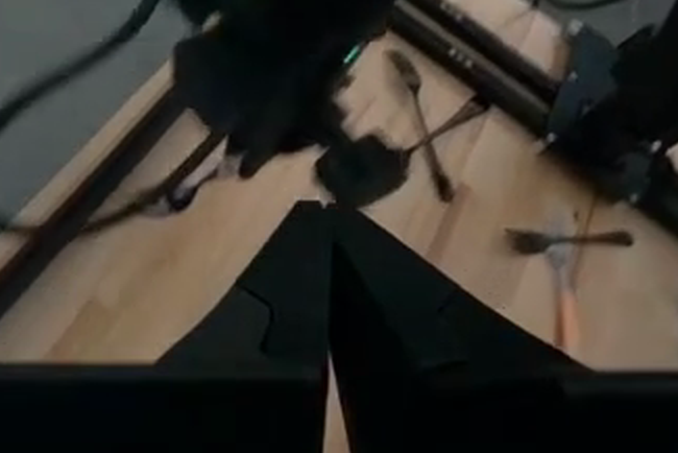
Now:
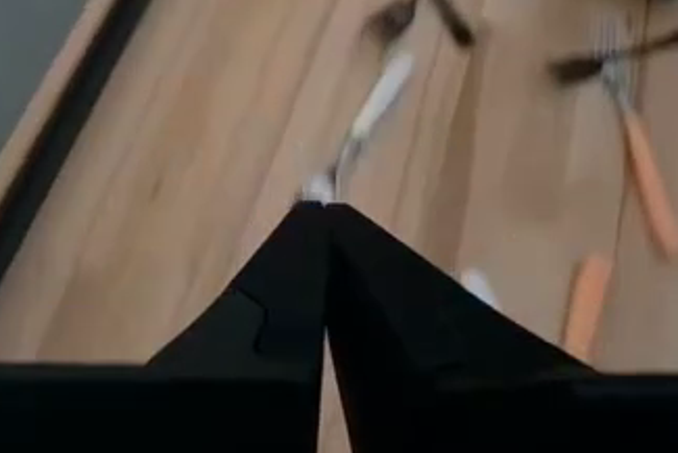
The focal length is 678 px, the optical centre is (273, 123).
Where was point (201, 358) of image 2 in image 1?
on the gripper
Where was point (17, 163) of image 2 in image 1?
[63, 196]
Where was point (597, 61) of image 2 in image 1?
[546, 240]
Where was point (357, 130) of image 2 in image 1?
hidden
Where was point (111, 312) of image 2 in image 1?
[110, 346]
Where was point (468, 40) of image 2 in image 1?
[447, 196]
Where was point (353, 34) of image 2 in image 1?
hidden
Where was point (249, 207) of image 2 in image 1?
hidden
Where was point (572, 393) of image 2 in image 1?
on the gripper
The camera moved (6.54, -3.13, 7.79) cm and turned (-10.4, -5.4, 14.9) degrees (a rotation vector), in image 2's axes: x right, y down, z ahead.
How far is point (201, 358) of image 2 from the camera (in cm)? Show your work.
Same point in image 1: it moves with the camera, so can't triangulate
Depth by eye ~ 6.0 cm
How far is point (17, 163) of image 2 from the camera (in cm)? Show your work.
Same point in image 1: (63, 196)
Lens distortion: small
Without the rotation = (63, 196) rotated by (10.4, 5.4, -14.9) degrees = (141, 115)
Parallax in x = 141 - 17 = 124 px
Pixels from centre = 141 - 273 = -132 px
Depth = (focal length * move right - pixels from centre * move ahead) / parallax = (678 * 6.54 - (-132) * 7.79) / 124 = (4434.12 - (-1028.28)) / 124 = 5462.4 / 124 = 44.1 cm
